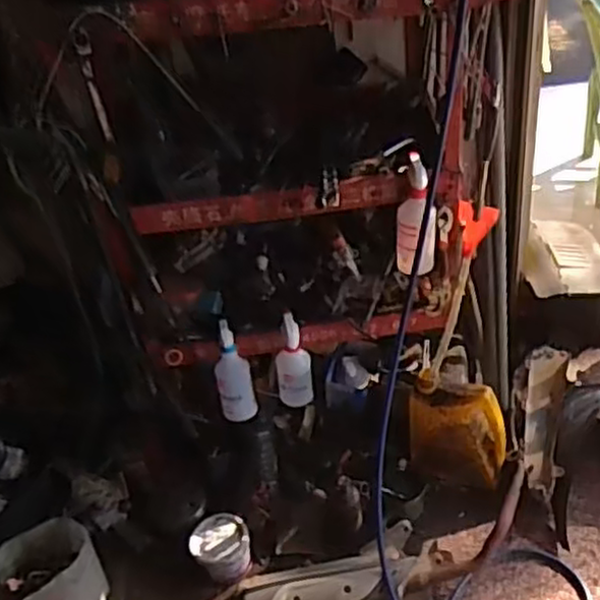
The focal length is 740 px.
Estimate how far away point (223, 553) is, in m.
1.510
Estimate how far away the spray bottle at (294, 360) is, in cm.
154.4
